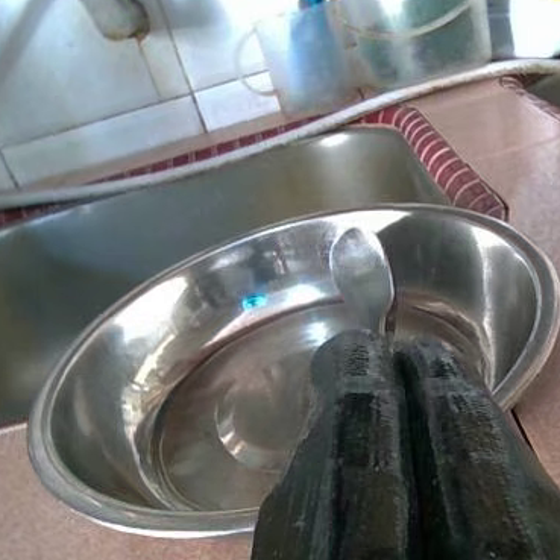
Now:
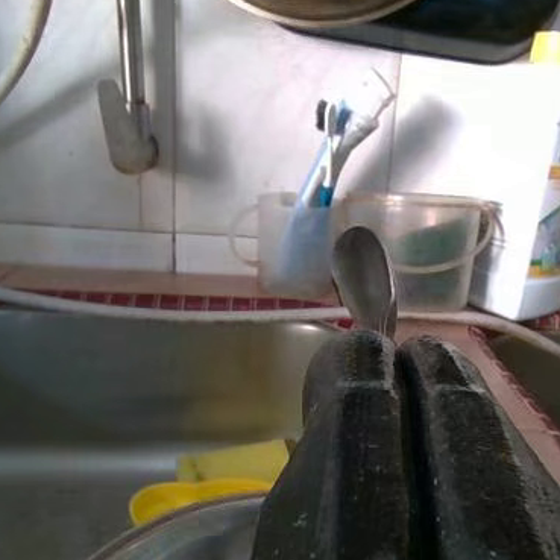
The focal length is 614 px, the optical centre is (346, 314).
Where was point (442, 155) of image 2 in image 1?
out of view
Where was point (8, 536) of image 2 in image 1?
hidden
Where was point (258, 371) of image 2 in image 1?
[307, 194]
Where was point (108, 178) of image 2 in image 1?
[112, 58]
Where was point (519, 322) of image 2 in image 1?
[558, 57]
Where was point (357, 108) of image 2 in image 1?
out of view
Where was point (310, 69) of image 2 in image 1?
out of view
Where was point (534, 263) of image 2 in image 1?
out of view
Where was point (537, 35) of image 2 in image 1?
out of view
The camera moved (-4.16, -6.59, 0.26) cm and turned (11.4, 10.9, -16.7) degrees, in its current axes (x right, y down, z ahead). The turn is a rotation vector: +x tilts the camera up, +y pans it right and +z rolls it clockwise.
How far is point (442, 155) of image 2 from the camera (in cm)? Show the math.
Match in image 1: out of view, so can't triangulate
Estimated depth ≈ 56.5 cm
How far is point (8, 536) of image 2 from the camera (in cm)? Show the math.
Match in image 1: hidden, so can't triangulate
Estimated depth ≈ 45.5 cm
